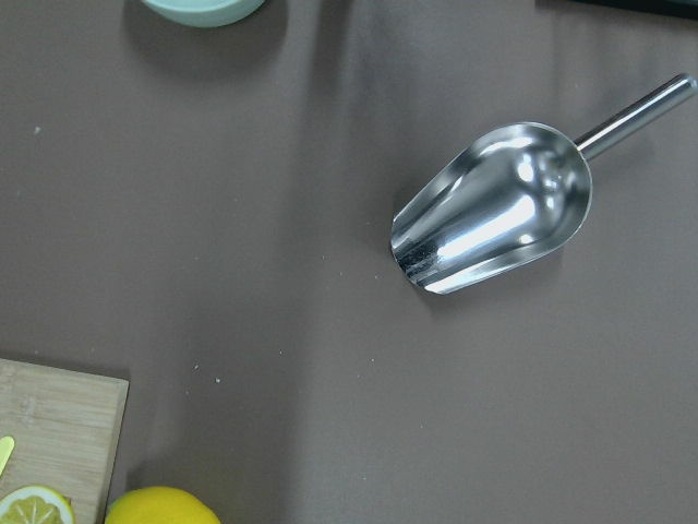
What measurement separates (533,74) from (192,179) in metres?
0.29

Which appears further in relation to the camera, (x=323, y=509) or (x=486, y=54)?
(x=486, y=54)

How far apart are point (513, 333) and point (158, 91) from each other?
13.50 inches

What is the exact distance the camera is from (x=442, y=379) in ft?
1.26

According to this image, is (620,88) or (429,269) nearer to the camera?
(429,269)

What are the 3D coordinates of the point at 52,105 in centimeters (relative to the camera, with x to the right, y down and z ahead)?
(-24.2, -12.6, 41.0)

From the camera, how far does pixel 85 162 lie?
1.326 feet

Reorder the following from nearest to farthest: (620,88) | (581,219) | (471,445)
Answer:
1. (581,219)
2. (471,445)
3. (620,88)

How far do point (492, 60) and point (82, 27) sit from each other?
13.41 inches

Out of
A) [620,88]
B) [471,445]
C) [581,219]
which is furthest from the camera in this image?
[620,88]

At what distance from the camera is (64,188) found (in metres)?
0.40

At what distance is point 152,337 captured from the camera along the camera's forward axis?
38.8cm

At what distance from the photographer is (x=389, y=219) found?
15.73 inches

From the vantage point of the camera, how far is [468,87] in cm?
41.1

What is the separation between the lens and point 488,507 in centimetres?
37.4

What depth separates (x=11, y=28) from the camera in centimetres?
41.7

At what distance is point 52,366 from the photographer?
38.5 centimetres

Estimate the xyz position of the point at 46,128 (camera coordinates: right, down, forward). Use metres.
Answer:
(-0.246, -0.107, 0.407)

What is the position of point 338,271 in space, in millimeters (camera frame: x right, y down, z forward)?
(-9, 9, 394)

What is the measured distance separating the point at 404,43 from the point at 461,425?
0.31 metres

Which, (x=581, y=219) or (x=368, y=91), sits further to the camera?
(x=368, y=91)

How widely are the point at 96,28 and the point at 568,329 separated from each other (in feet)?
1.49

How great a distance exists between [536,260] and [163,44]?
1.147 ft
